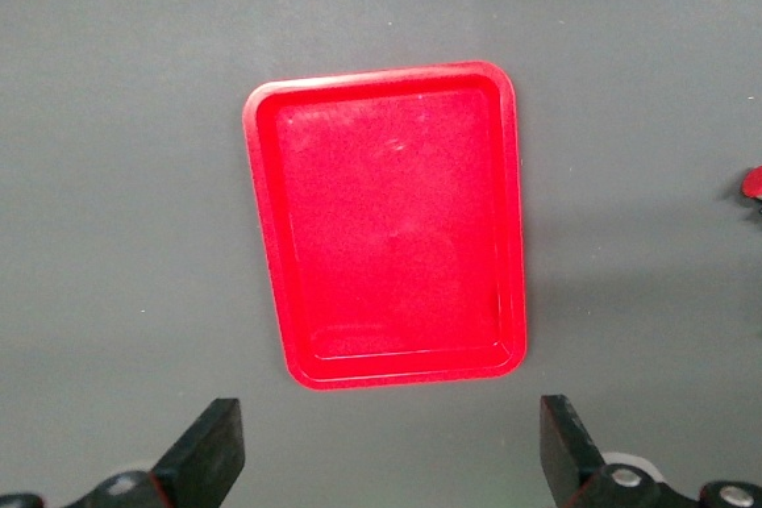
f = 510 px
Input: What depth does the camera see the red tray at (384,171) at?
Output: Roughly 53.0 centimetres.
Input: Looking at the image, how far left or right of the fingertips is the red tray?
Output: Looks like 3.2 centimetres to the left.
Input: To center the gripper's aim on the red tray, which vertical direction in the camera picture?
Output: Go up.
